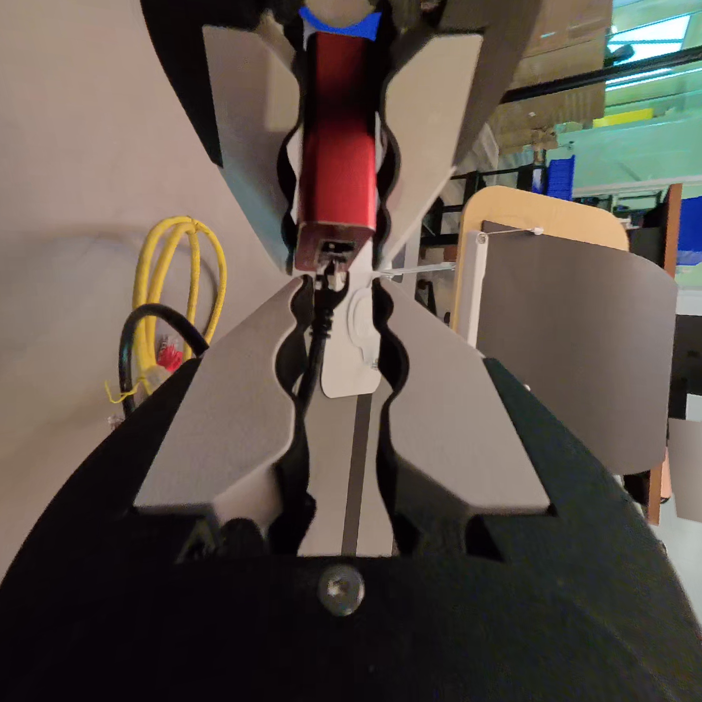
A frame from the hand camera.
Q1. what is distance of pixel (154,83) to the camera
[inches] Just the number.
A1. 10.8

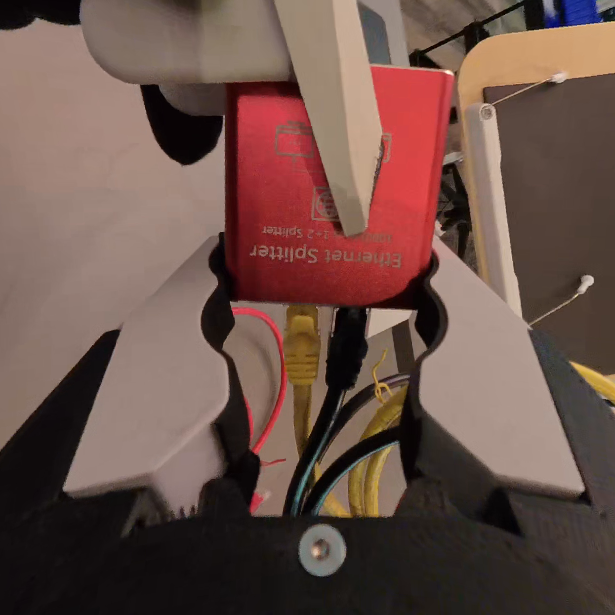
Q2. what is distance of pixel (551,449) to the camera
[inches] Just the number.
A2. 2.6

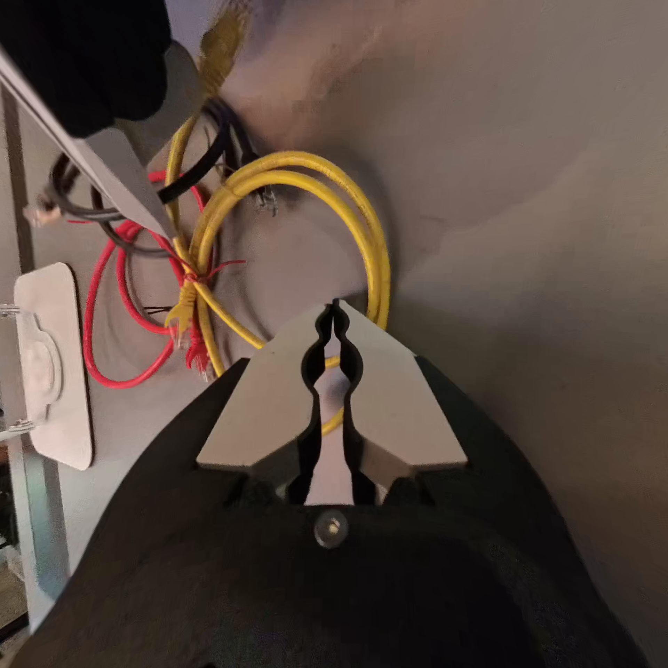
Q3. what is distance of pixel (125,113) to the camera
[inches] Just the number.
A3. 4.1

